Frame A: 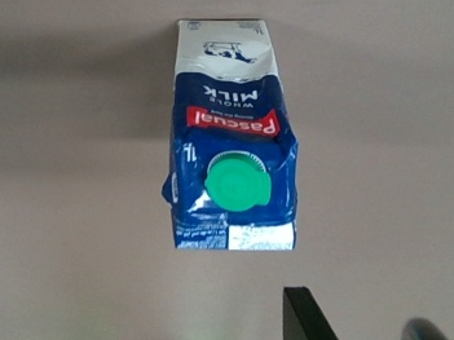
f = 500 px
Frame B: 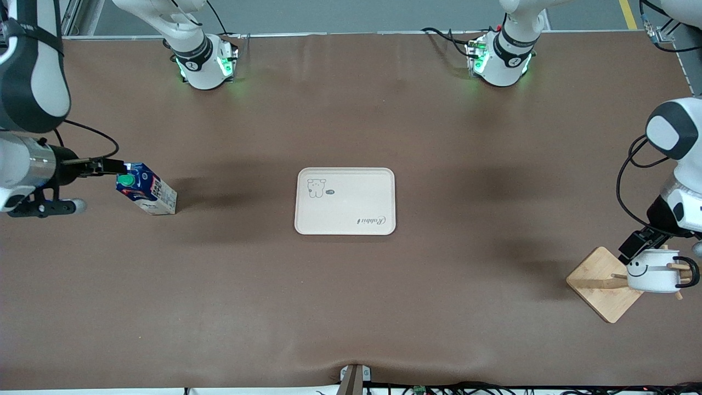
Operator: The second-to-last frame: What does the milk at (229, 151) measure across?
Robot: 6.8cm
